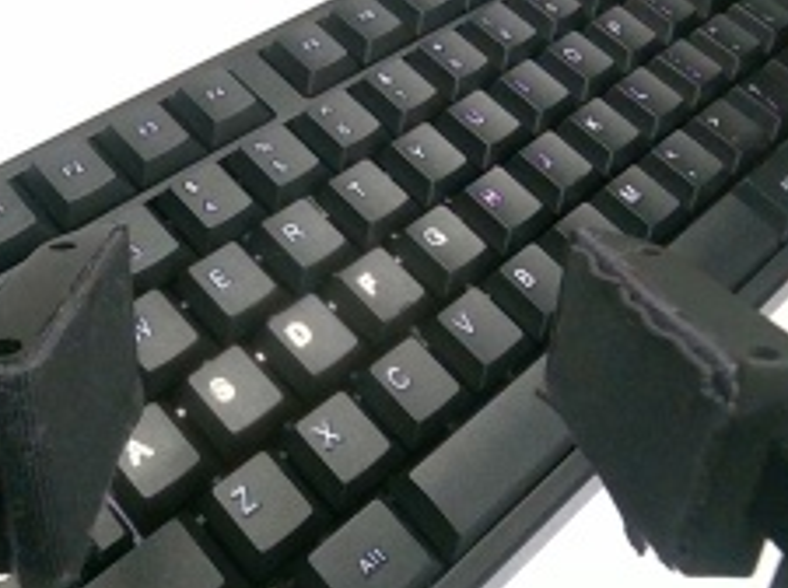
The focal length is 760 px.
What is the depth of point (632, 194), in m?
0.173
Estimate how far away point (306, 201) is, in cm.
16.1
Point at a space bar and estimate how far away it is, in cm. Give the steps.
Pixel: (488, 467)
Endpoints: (463, 424), (524, 491)
Size in pixels = √((524 − 463)² + (491 − 424)²) = 91 px
True size ≈ 1.6 cm
Distance from the camera = focal length × true size ÷ size in pixels = 760 × 1.6 ÷ 91 = 13.4 cm
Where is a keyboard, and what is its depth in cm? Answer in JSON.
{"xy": [635, 82], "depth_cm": 18.9}
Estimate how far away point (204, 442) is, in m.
0.138
